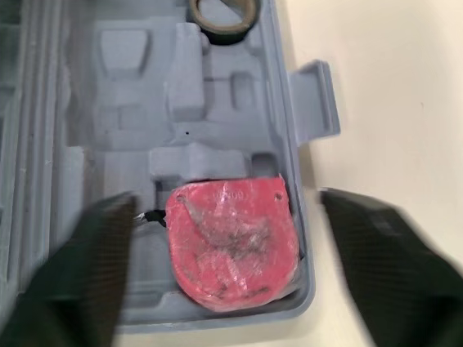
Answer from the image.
Is a finger opening of 0.1 metres wide enough for the pink tape measure? Return a boolean.
=> true
On screen, relative to the pink tape measure, is the tape roll up or down?
=> up
